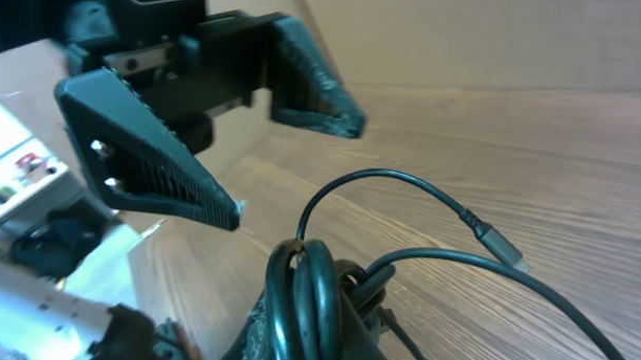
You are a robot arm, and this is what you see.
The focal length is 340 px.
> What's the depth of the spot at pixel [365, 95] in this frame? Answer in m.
~0.948 metres.
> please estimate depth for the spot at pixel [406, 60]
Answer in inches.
~32.5 inches.
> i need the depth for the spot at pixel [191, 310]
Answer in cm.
~60.0 centimetres.
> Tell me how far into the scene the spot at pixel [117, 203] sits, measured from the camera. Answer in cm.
~15.2 centimetres.
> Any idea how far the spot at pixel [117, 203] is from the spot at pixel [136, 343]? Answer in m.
~0.322 metres.
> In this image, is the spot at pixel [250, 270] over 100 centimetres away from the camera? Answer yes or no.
No.
